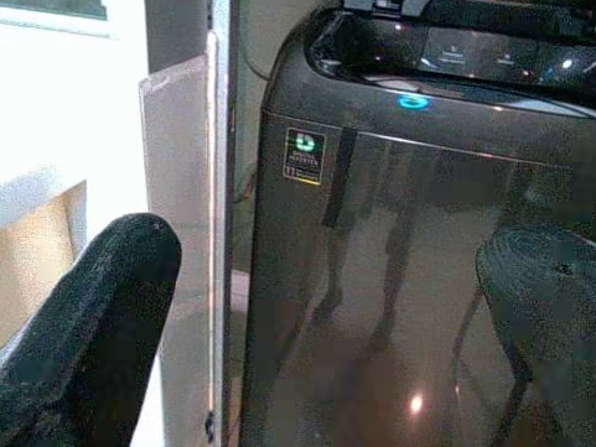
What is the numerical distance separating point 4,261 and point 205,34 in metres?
0.251

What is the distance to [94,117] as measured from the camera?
0.385 metres

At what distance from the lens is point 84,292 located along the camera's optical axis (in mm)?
69

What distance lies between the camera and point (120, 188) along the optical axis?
410mm

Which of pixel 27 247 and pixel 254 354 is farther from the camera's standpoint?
pixel 254 354

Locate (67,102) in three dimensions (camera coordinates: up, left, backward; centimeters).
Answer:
(9.5, 18.0, -39.0)

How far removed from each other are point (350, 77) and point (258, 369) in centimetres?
38.2

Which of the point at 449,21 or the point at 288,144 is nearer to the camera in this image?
the point at 288,144

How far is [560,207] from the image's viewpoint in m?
0.436

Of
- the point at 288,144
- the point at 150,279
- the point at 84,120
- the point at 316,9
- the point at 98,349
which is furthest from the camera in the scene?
the point at 316,9

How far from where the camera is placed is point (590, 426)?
0.076 metres

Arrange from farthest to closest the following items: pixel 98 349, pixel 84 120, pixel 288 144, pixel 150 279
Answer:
1. pixel 288 144
2. pixel 84 120
3. pixel 150 279
4. pixel 98 349

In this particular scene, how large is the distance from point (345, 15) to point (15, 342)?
2.018 feet

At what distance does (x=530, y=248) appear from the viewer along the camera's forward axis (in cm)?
8.8

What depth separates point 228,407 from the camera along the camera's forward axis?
0.735m

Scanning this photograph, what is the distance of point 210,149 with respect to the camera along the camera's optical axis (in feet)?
1.638

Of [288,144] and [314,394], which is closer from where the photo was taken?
[288,144]

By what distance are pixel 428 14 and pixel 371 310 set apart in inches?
14.65

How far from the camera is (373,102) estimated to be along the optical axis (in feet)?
1.461

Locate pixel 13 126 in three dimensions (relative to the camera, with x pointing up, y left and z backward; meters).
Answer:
(0.079, 0.232, -0.405)

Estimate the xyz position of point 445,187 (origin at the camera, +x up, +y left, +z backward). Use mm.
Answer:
(33, -134, -455)

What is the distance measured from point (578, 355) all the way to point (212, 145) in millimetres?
452

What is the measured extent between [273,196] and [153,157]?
0.134 m
